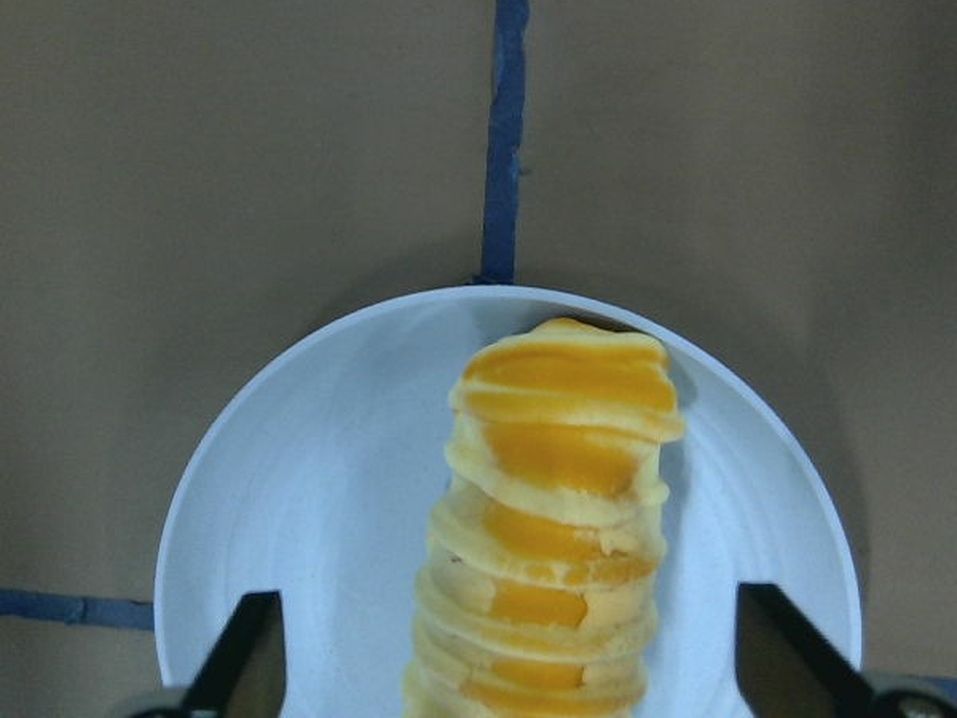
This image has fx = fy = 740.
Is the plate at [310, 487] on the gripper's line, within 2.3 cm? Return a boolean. False
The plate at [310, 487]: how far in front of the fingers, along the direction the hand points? I'd say 7.6 cm.
